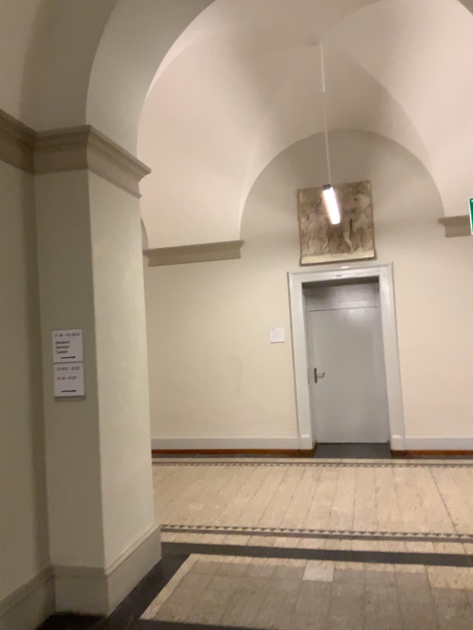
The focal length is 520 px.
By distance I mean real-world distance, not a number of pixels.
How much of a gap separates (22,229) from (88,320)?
71 cm

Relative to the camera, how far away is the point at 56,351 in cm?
332

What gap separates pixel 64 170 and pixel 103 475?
1.95 meters

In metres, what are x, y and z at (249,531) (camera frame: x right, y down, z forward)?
(0.11, 1.89, 4.41)

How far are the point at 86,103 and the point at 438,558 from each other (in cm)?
395

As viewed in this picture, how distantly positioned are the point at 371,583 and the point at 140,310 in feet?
8.07

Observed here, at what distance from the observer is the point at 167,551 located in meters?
4.07

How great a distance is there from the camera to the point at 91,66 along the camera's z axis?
3406 millimetres

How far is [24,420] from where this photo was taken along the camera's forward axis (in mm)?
3188

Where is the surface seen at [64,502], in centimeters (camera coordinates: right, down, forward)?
(-106, 120, 324)

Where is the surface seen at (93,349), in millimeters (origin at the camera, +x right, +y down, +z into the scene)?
(-887, 259, 3271)

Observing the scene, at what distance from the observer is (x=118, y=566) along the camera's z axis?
336 cm

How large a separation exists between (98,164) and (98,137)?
0.20 m

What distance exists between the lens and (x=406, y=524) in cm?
432

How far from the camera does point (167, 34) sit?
3.88 meters

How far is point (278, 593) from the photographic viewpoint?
3.32 m

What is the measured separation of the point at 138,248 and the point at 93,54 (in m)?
1.38

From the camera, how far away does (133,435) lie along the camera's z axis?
3715mm
